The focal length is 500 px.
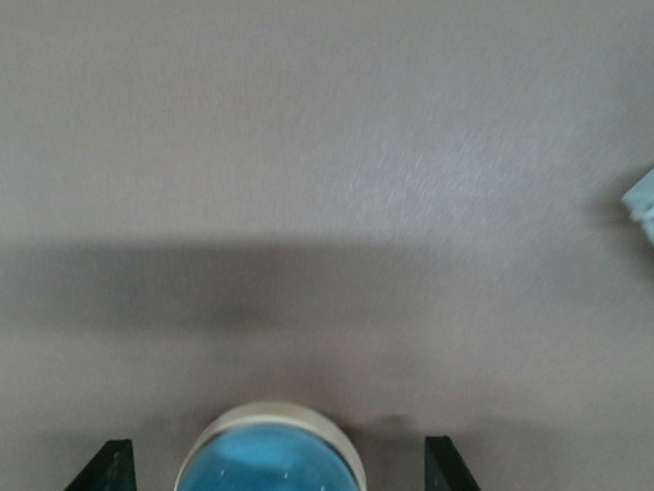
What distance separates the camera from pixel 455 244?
15.9 cm

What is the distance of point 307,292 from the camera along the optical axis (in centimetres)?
16.1

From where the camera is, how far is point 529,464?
0.526 feet

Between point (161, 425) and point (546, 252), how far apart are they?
0.139m

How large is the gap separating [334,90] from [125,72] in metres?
0.068

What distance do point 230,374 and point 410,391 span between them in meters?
0.060

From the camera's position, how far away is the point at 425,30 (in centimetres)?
15.8

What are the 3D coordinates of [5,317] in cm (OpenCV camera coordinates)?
(-11.0, 2.5, 16.3)

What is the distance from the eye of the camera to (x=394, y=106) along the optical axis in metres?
0.159

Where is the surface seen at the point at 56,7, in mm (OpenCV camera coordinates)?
(-88, -78, 161)

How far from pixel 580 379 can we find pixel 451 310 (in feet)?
0.155

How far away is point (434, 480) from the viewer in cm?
13.3

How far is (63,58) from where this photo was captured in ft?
0.529

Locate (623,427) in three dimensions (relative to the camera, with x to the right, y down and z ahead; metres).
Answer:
(0.096, 0.059, 0.159)

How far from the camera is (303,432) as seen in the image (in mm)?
148

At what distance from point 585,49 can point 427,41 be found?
49mm

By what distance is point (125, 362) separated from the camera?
0.533 ft

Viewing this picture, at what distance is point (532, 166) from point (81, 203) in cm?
14.7
